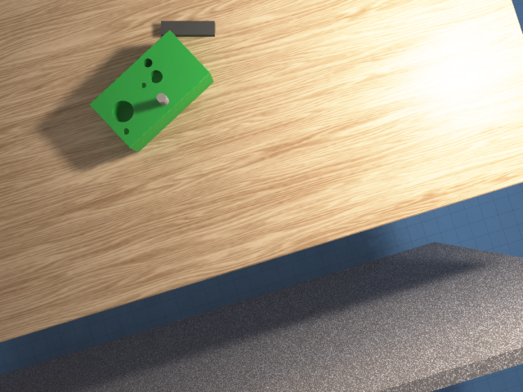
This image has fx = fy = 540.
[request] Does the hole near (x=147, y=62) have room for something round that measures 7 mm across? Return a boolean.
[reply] true
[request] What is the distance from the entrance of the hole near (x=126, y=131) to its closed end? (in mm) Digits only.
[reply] 6
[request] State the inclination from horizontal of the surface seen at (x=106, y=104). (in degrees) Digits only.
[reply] 0
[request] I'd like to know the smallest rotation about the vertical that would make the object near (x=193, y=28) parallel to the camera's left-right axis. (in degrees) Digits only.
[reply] 0
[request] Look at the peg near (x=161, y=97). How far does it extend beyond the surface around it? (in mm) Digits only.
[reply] 26
